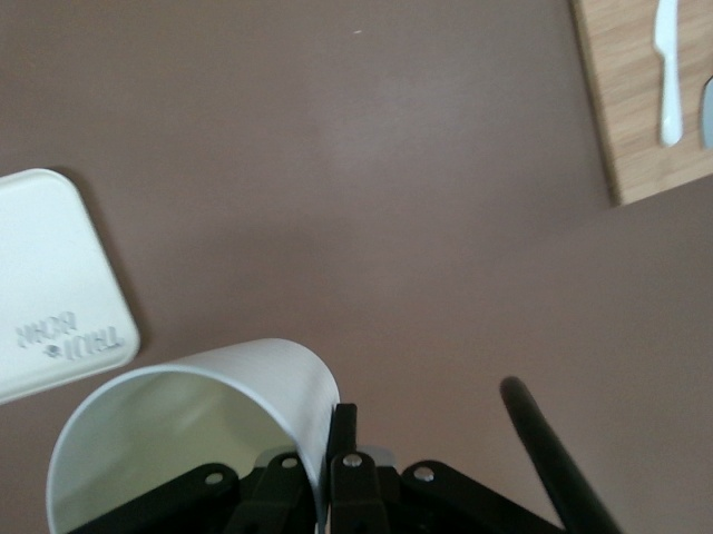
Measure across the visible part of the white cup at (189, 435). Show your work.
Real span ≈ 8.2 cm
Edge pixels: (59, 437), (328, 434)
Apparent span = √((328 − 59)² + (437 − 434)²) = 269 px
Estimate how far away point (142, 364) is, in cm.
48.4
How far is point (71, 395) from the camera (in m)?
0.482
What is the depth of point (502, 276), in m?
0.507
